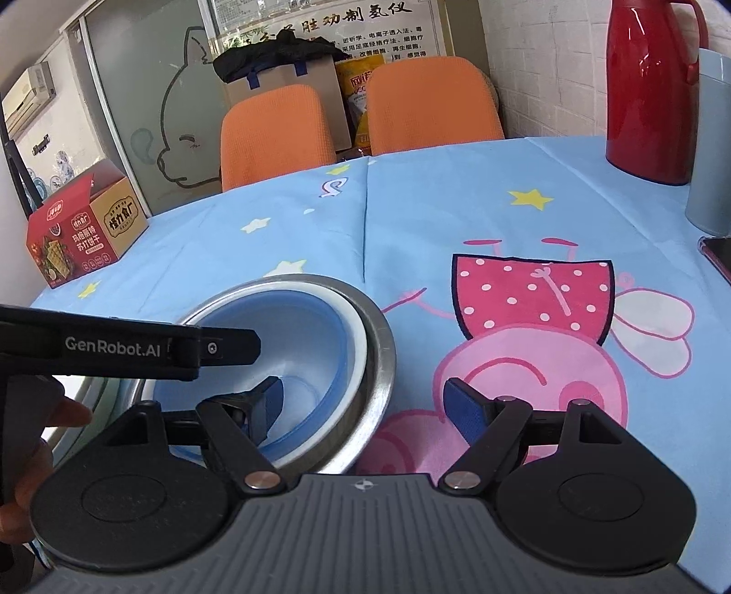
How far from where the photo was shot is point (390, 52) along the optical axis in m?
1.09

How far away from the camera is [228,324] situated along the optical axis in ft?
0.56

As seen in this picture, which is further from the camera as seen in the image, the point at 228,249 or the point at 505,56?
the point at 505,56

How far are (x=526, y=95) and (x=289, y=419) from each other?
111.0 cm

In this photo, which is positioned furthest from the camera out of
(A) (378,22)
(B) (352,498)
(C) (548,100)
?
(A) (378,22)

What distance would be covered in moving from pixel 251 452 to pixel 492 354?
0.489 ft

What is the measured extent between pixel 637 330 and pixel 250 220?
41.8 cm

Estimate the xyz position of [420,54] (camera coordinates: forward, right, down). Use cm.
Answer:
(109.5, 21.6, -96.7)

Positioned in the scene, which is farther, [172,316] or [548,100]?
[548,100]

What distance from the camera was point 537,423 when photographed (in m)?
0.08

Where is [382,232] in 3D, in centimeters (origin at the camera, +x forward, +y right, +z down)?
(31.1, 1.6, -6.0)

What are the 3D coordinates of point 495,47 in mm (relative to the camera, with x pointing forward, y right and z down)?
(940, 480, -922)

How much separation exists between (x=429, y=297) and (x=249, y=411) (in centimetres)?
15.9

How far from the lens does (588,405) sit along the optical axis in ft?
0.26

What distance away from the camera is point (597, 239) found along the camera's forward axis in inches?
9.30

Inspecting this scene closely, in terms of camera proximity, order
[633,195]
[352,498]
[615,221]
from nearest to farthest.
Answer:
[352,498] < [615,221] < [633,195]

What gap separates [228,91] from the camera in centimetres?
105.1

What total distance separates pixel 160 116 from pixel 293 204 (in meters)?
1.47

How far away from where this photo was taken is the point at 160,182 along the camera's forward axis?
4.926ft

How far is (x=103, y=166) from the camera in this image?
433 mm

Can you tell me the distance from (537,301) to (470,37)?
1.35 metres

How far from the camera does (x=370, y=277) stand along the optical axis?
0.26 metres

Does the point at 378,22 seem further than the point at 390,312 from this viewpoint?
Yes
